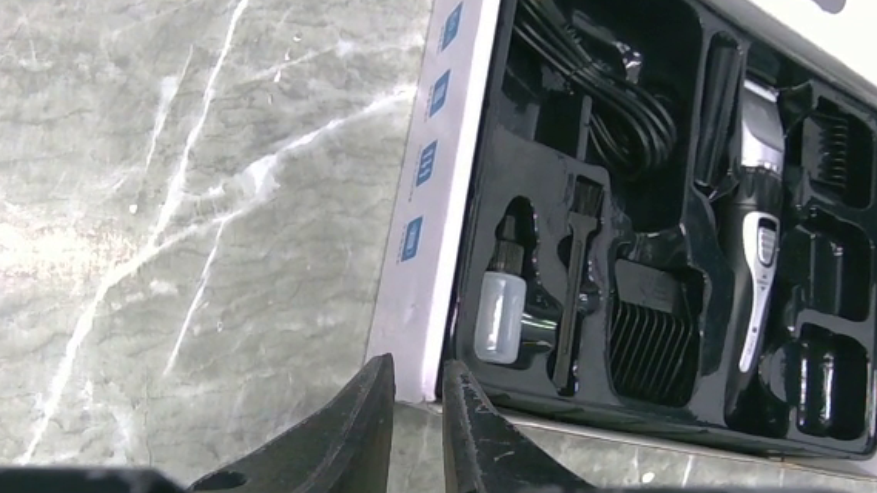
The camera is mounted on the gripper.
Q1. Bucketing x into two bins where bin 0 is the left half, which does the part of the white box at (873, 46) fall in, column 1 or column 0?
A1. column 1

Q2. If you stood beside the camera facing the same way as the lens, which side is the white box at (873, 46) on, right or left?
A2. right

